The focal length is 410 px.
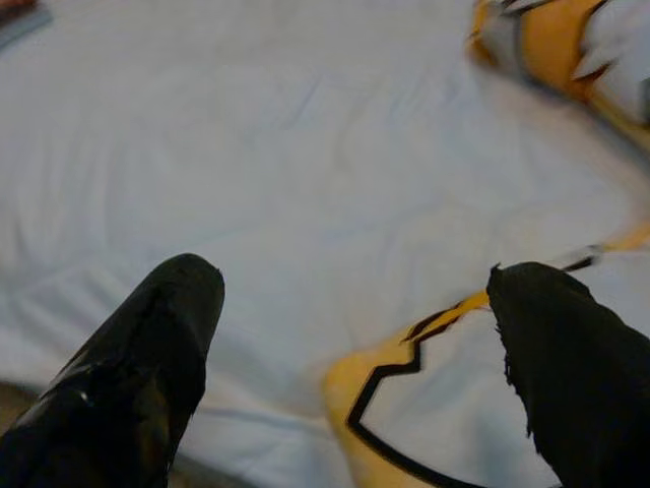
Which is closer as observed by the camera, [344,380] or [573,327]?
[573,327]

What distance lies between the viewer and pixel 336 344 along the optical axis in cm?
20.5

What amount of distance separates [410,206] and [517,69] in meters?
0.175

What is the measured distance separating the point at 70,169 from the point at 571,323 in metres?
0.315

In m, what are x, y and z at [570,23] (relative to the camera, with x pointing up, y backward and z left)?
(0.151, -0.285, -0.170)

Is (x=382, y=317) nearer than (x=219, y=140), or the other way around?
(x=382, y=317)

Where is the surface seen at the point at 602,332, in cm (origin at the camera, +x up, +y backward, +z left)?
(-1.5, -6.9, -4.7)

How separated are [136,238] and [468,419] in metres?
0.209

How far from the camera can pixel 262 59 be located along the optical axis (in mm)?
361

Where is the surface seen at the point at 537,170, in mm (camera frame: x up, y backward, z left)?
(46, -263, -136)

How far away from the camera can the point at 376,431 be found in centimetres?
16.8

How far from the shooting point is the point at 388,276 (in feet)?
0.735

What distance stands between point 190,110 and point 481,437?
0.948 ft

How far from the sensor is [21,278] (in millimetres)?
264

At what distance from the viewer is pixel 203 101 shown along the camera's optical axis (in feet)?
1.069

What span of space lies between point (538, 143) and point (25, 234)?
34.3cm

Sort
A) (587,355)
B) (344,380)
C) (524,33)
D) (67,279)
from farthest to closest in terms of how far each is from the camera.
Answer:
(524,33) > (67,279) > (344,380) > (587,355)

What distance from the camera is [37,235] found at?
26.8 cm

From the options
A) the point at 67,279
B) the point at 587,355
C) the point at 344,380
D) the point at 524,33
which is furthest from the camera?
the point at 524,33

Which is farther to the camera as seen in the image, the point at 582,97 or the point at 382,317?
the point at 582,97

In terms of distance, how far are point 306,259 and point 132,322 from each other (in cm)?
16.8

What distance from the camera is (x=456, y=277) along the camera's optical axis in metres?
0.218

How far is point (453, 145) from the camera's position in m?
0.282
